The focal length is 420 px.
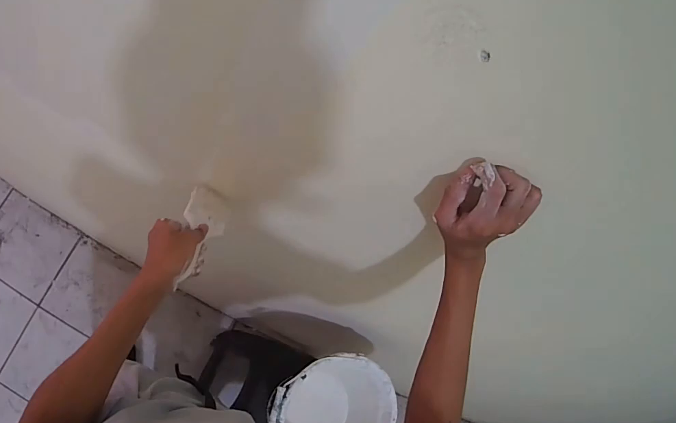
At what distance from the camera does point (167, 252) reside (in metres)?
0.434

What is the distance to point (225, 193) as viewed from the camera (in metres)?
0.594

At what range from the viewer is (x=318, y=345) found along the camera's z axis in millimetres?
1310

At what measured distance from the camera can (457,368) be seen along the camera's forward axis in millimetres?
435

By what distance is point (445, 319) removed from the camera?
1.455 feet

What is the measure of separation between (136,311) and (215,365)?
0.899 meters

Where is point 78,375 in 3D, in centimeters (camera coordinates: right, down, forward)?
(-24.0, 17.0, 33.2)

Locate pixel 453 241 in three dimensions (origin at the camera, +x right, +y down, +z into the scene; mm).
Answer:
(119, 32, 419)

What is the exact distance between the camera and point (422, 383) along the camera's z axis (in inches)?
17.47

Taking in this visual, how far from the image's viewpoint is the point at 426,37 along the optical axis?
28.7 centimetres

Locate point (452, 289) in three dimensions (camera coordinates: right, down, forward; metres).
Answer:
(0.127, 0.084, 0.440)

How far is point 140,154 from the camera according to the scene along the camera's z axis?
576 mm

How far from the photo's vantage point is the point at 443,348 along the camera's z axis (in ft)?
1.439

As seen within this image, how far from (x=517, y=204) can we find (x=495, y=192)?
3.1 centimetres
